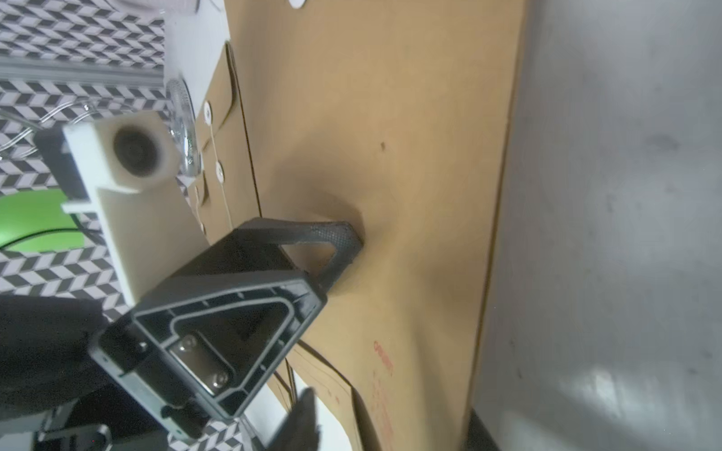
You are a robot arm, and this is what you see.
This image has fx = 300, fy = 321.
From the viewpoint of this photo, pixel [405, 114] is 0.101m away.
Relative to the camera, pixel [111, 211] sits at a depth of 0.134m.
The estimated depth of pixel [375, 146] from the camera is 0.118m.
